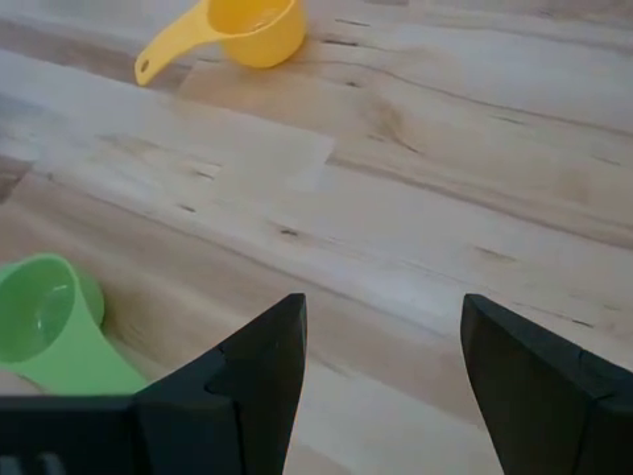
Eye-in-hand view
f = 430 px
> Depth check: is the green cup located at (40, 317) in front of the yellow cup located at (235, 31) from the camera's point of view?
Yes.
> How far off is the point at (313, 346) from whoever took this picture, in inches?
9.3
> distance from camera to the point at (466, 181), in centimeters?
25.1
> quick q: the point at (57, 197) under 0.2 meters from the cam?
No.
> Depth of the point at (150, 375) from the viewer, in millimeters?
257
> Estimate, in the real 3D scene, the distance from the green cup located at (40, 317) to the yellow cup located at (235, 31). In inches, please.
9.5
